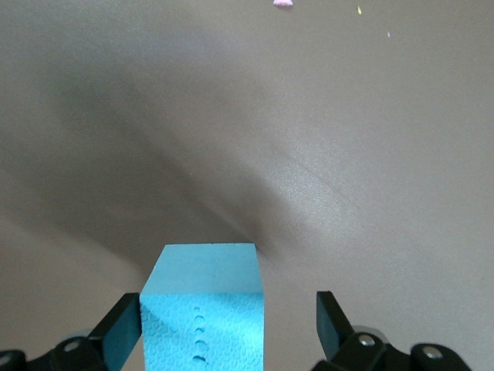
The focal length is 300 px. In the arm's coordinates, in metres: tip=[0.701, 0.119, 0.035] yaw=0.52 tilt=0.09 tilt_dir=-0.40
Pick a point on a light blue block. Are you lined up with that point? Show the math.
Light blue block: at (205, 308)
Where the gripper would land: (229, 295)
Error right in the picture ≈ -0.010 m
Error up in the picture ≈ 0.010 m (measured in the arm's xy plane; from this camera angle, the point appears below the landing spot)
Picture right, in the arm's axes = (cos(yaw), sin(yaw)) = (cos(0.52), sin(0.52)) = (0.868, 0.497)
Picture up, in the arm's axes = (-sin(yaw), cos(yaw)) = (-0.497, 0.868)
Move = error right × picture right + error up × picture up = -0.010 × (0.868, 0.497) + 0.010 × (-0.497, 0.868) = (-0.014, 0.004) m
Goal = tip + move = (0.701, 0.119) + (-0.014, 0.004) = (0.687, 0.123) m
Distance to move = √((-0.014)² + 0.004²) = 0.015 m
Lined up (within 0.02 m)? 0.015 < 0.02, so yes
